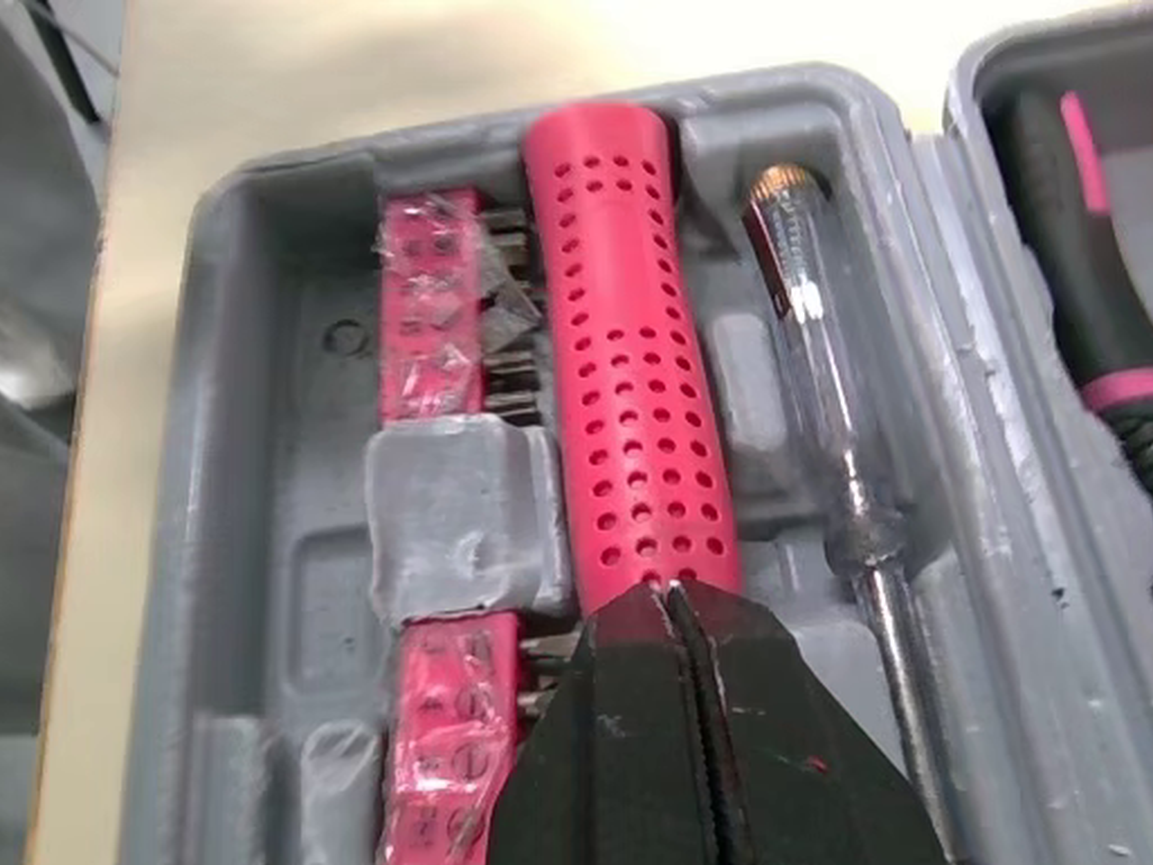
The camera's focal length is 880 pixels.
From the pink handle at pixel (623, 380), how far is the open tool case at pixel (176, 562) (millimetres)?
That's roughly 71 millimetres.
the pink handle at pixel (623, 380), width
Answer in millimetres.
About 22 millimetres, judging by the image.
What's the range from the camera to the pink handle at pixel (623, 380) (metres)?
Its depth is about 0.125 metres.
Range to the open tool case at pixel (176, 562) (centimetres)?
About 12.9 centimetres.
